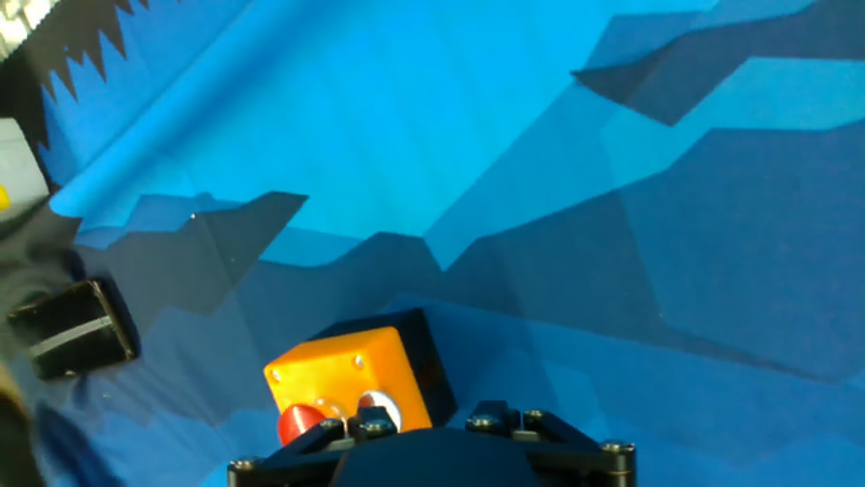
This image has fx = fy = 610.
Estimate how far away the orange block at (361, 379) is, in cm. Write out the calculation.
Physical size ~ 10.1 cm
Opposite edges: (273, 396), (441, 364)
Apparent size = sqrt((441 - 273)**2 + (396 - 364)**2) = 171 px
Depth = focal length * physical size / apparent size = 610 * 10.1 / 171 = 36.0 cm
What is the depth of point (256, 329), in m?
0.453
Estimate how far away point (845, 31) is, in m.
0.240
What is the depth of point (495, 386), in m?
0.366
